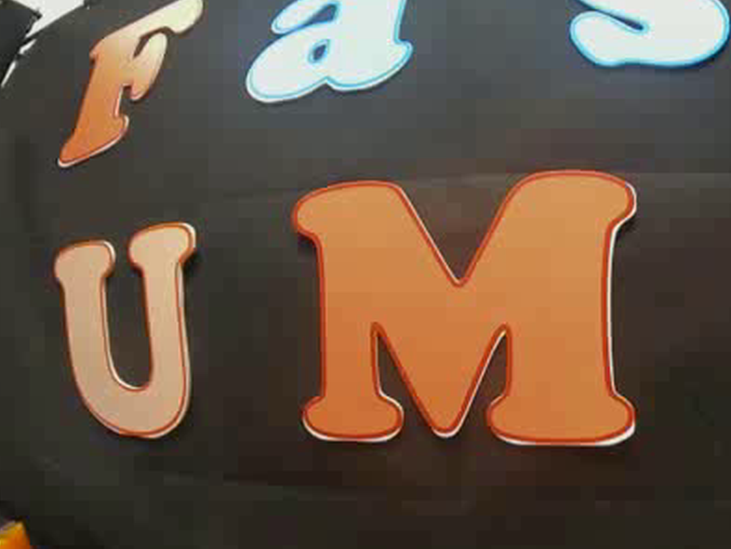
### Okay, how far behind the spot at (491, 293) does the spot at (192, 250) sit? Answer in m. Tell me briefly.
Estimated 0.147 m.

